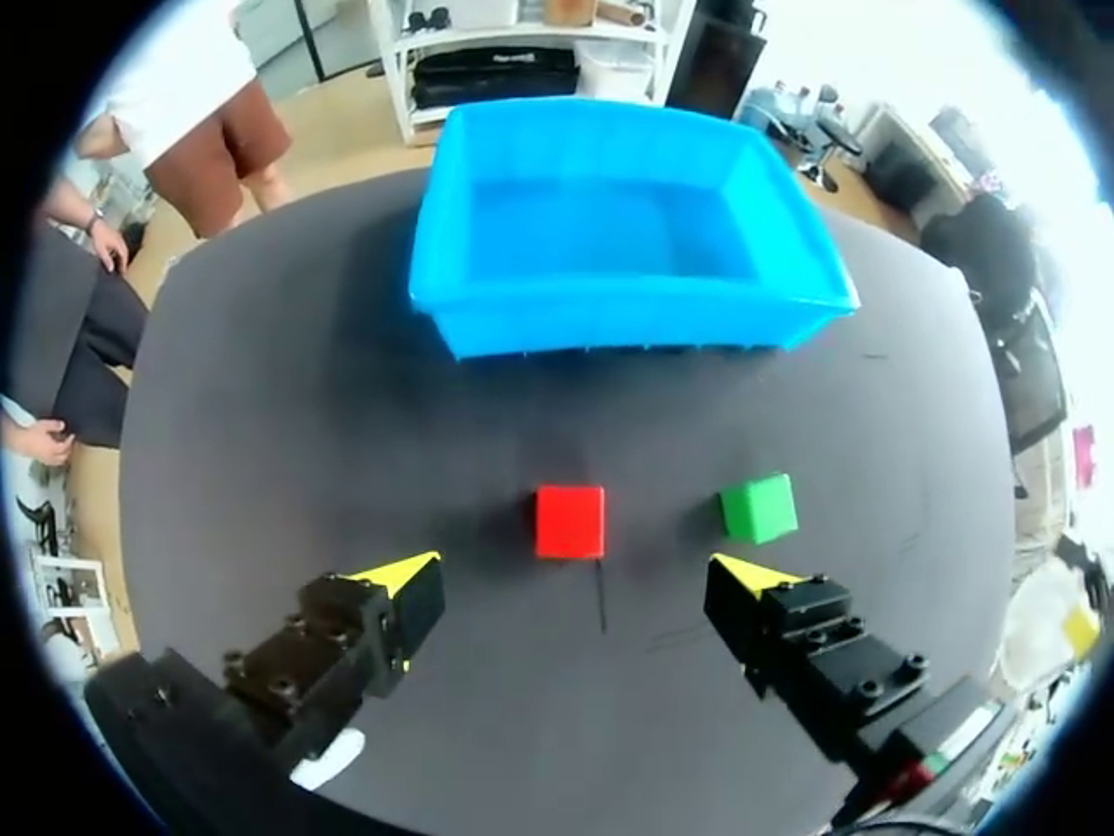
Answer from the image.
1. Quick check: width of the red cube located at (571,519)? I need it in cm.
3.1cm.
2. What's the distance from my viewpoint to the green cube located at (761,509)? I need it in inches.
6.4in.
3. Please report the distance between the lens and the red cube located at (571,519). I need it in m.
0.155m.
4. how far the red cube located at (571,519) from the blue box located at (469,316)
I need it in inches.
3.9in.
